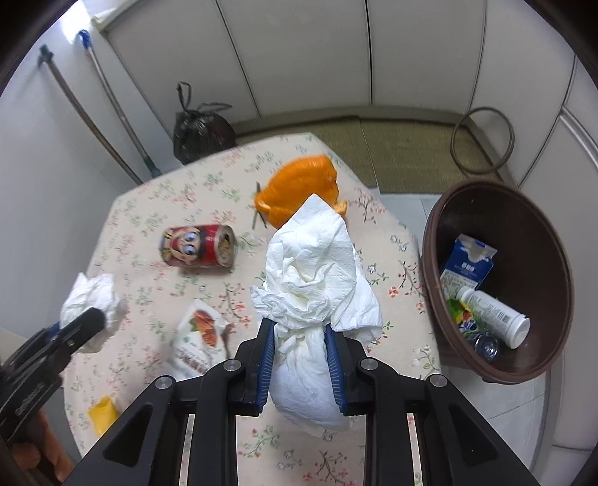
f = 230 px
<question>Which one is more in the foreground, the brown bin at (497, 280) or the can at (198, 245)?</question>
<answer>The can</answer>
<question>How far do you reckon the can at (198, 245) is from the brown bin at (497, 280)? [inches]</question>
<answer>Approximately 19.6 in</answer>
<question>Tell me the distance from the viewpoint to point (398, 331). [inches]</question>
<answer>Approximately 8.1 in</answer>
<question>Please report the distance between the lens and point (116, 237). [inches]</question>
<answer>Approximately 13.1 in</answer>
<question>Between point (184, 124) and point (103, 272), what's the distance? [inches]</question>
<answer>Approximately 19.8 in</answer>
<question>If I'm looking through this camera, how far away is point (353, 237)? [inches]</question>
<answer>Approximately 10.1 in</answer>
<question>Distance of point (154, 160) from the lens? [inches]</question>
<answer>Approximately 26.9 in</answer>
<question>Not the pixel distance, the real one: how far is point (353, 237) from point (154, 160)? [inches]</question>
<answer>Approximately 32.7 in</answer>
